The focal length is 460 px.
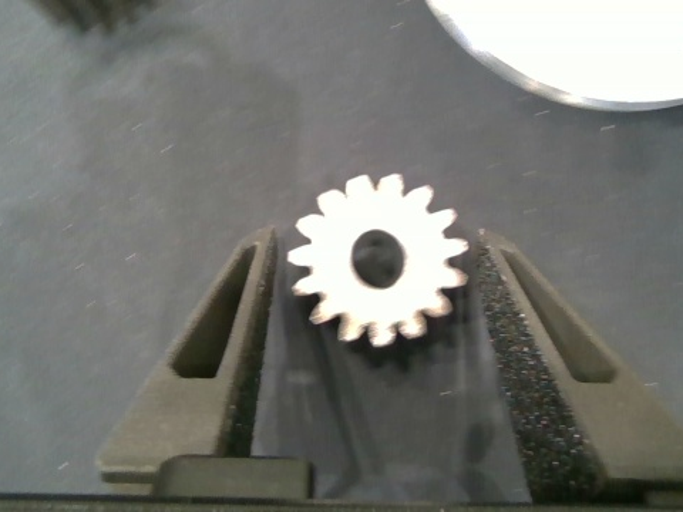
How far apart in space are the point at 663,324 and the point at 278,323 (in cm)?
11.7

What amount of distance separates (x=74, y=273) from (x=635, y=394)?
0.141 metres

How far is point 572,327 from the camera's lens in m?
0.089

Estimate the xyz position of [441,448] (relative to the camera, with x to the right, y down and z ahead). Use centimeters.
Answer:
(2.9, 5.6, 13.5)

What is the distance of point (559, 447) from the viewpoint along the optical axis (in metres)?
0.076

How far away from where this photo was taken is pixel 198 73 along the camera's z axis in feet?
0.464

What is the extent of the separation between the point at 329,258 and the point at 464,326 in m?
0.052

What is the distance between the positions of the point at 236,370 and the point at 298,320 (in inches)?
2.31

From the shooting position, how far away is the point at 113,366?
0.133 meters

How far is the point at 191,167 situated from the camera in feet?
0.455

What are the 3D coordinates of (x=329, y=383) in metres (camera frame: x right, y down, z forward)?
(-0.004, 0.037, 0.135)

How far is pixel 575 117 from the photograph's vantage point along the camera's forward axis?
0.476ft

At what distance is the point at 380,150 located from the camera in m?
0.141

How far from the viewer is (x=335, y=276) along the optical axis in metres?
0.112

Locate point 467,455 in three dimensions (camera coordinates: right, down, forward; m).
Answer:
(0.037, 0.059, 0.135)

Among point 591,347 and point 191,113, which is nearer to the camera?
point 591,347

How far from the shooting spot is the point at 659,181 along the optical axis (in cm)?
14.5

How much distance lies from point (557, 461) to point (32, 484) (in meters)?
0.138

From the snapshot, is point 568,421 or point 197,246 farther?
point 197,246

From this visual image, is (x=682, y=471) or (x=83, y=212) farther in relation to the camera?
(x=83, y=212)
